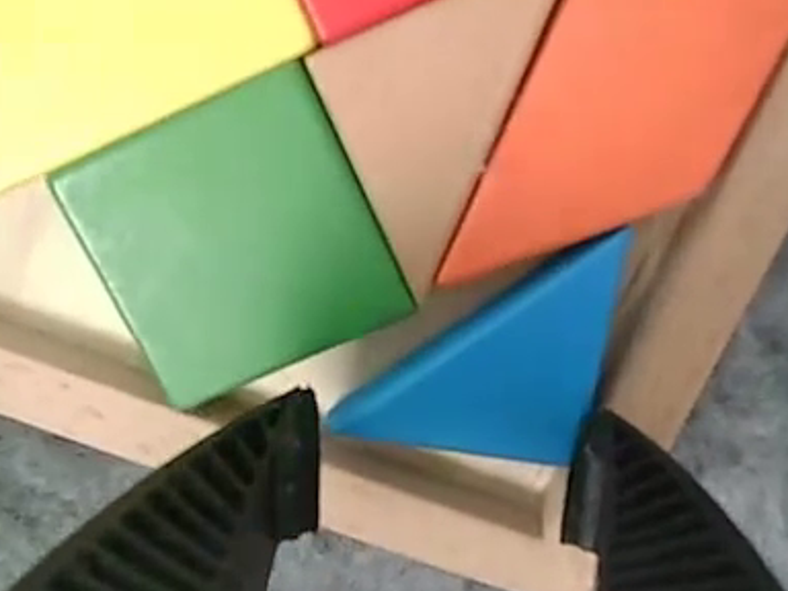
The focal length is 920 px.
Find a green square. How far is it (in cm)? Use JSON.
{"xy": [224, 222], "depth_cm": 12.0}
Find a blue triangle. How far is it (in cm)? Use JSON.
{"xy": [501, 386], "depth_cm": 12.2}
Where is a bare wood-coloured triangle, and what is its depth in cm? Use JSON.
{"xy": [415, 89], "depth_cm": 11.4}
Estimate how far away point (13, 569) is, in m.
0.147
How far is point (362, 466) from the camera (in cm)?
13.3
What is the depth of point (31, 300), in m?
0.133
